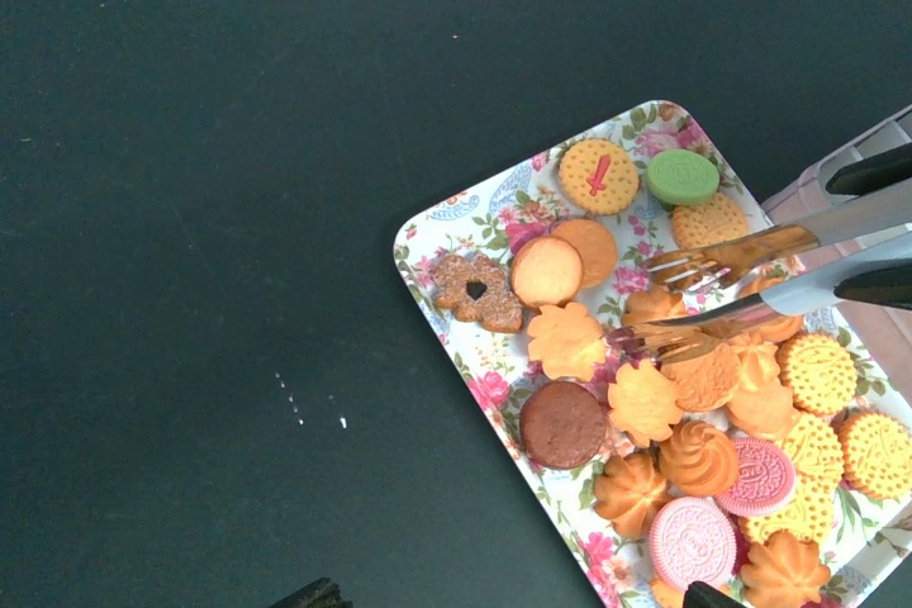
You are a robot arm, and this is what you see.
How wide do my fingers need to spread to hold the cookies near (642, 403)? (Unit: inches)
If something is missing from the image, reply "null". About 1.5 inches
Find the flower-patterned tray and give the pixel. If something is missing from the image, reply "null". (471, 222)
